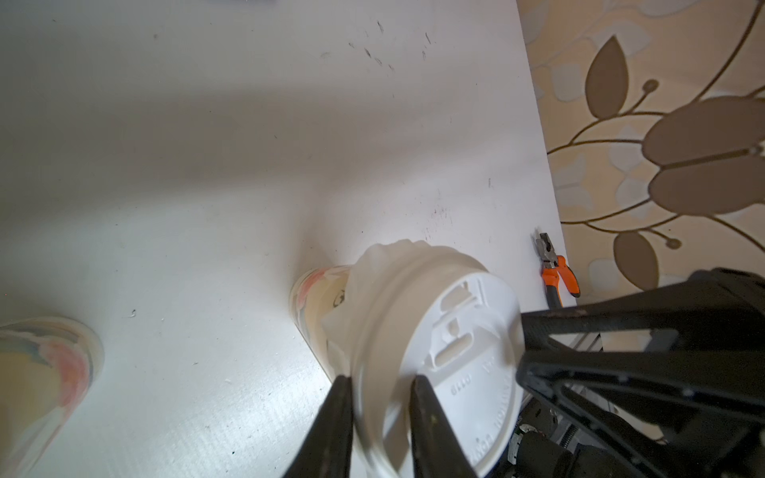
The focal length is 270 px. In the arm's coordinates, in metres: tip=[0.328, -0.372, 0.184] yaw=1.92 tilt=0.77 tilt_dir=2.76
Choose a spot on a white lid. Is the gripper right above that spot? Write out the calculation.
White lid: pixel (428, 319)
Where the gripper would land: (381, 389)
Gap right in the image ~ 0.011 m
Gap up in the image ~ 0.024 m
Image right, in the arm's axes = (cos(yaw), sin(yaw)) = (cos(1.92), sin(1.92)) = (-0.342, 0.940)
Image up, in the arm's axes = (-sin(yaw), cos(yaw)) = (-0.940, -0.342)
Move = gap right * image right + gap up * image up = 0.011 * (-0.342, 0.940) + 0.024 * (-0.940, -0.342) = (-0.026, 0.002) m
New position = tip + move = (0.328, -0.372) + (-0.026, 0.002) = (0.302, -0.370) m
Distance to move = sqrt((-0.026)**2 + 0.002**2) = 0.026 m
Lined up (within 0.02 m)? 0.026 >= 0.02, so no
